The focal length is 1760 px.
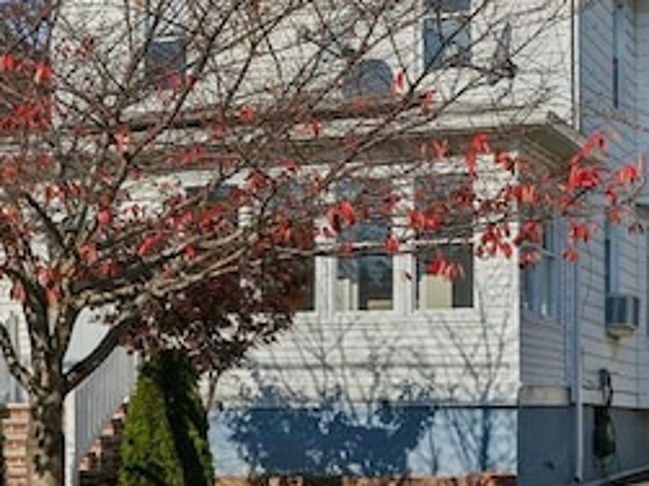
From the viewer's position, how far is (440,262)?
38.6ft

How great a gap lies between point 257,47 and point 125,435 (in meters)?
4.26

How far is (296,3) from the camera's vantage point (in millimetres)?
11962

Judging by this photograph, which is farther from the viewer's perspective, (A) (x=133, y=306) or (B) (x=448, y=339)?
(B) (x=448, y=339)

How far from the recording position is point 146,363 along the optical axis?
49.2 ft

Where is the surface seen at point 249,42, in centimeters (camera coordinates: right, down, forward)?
(-52, -138, 1210)

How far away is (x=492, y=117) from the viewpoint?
16694 millimetres

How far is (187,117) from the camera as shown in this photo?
40.2ft

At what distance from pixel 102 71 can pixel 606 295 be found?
1157 centimetres

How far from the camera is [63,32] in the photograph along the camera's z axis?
13060 mm

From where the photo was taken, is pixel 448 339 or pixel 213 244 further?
pixel 448 339

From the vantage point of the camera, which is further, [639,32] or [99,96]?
[639,32]

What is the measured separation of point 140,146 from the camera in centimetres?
1139

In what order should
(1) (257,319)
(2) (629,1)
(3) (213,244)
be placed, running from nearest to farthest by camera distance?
(3) (213,244)
(1) (257,319)
(2) (629,1)

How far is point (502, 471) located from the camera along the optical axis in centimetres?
1801

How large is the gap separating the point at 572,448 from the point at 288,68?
8.11 metres

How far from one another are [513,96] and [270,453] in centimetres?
468

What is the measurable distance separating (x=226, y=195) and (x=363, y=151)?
108cm

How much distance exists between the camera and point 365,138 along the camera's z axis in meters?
11.7

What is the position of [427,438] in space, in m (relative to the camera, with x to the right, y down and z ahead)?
(1.08, 2.03, 18.48)

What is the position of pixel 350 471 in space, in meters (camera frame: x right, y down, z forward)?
(0.27, 2.40, 18.74)

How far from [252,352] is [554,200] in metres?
7.40

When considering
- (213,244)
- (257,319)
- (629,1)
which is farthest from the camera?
(629,1)
